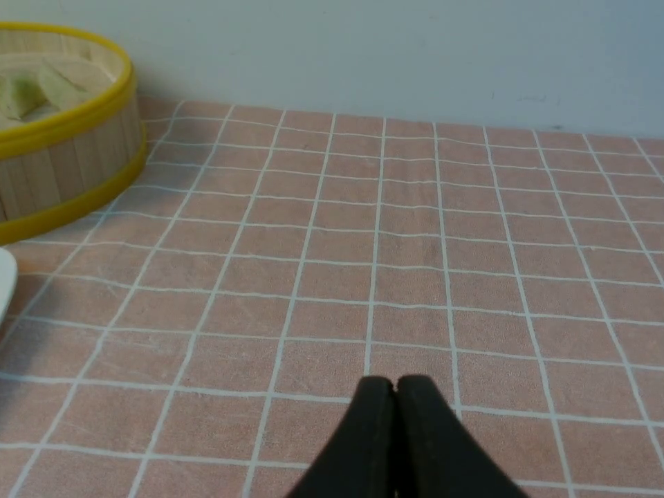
- Camera distance of the spot at pixel (251, 179)?
A) 304 mm
B) 499 mm
- B) 499 mm
- Is the spot at pixel (14, 115) less than 200 mm from the camera?
A) No
B) Yes
- A) No
- Work out how far the spot at pixel (14, 115) is from the spot at pixel (134, 357).
A) 263 mm
B) 479 mm
- A) 263 mm
- Depth reading at the spot at pixel (535, 286)?
A) 396 mm
B) 205 mm
- A) 396 mm
- Is the spot at pixel (337, 188) located more distant from the camera compared to the spot at pixel (372, 304)?
A) Yes
B) No
- A) Yes
- Work out whether the spot at pixel (134, 357) or the spot at pixel (519, 31) is the more distant one.
A) the spot at pixel (519, 31)
B) the spot at pixel (134, 357)
- A) the spot at pixel (519, 31)
- Give an estimate of the distance between the spot at pixel (337, 188) and the spot at pixel (519, 31).
A) 119 mm
B) 224 mm
C) 64 mm
- B) 224 mm
